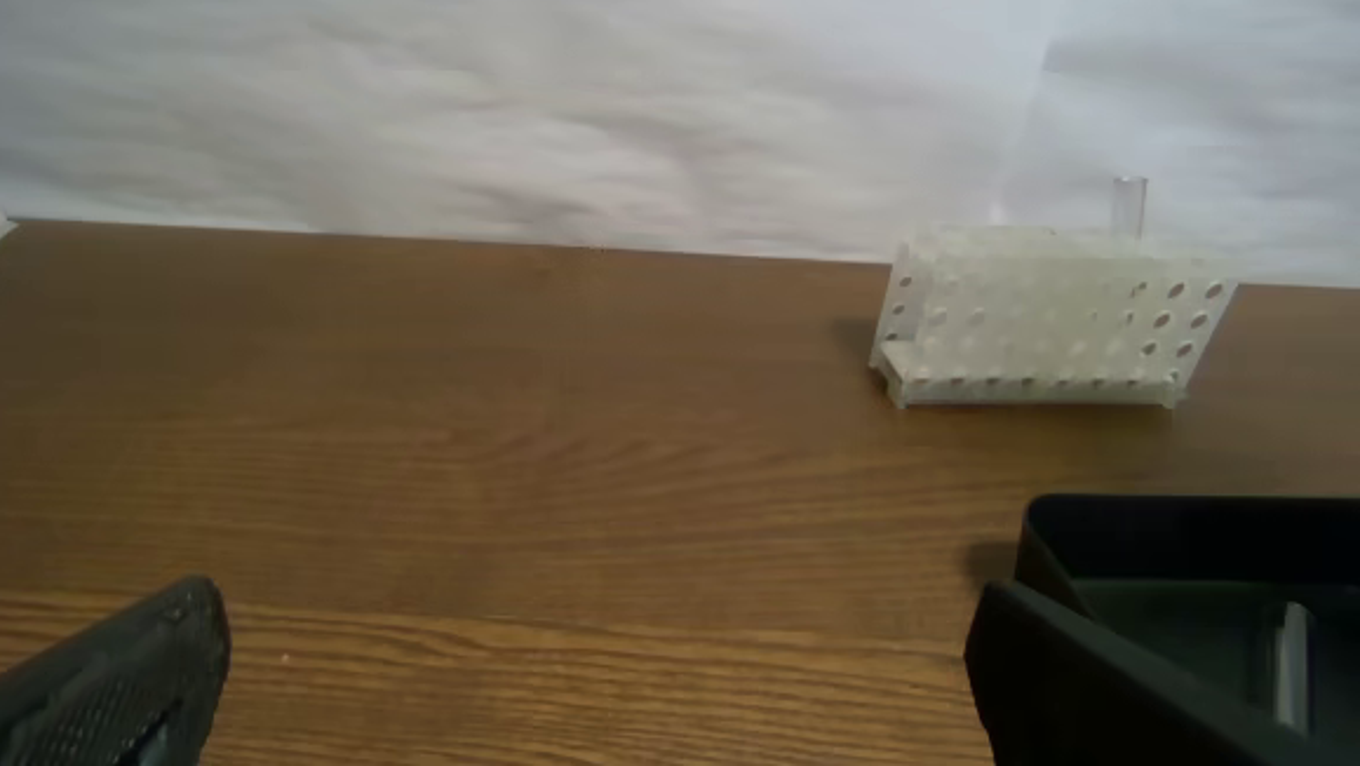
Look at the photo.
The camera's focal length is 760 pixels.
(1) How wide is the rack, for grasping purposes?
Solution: About 10.5 centimetres
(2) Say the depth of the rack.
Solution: About 43.6 centimetres
